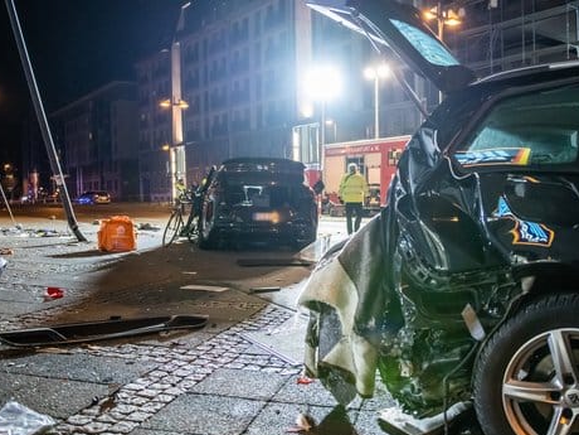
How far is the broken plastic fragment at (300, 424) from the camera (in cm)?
335.7
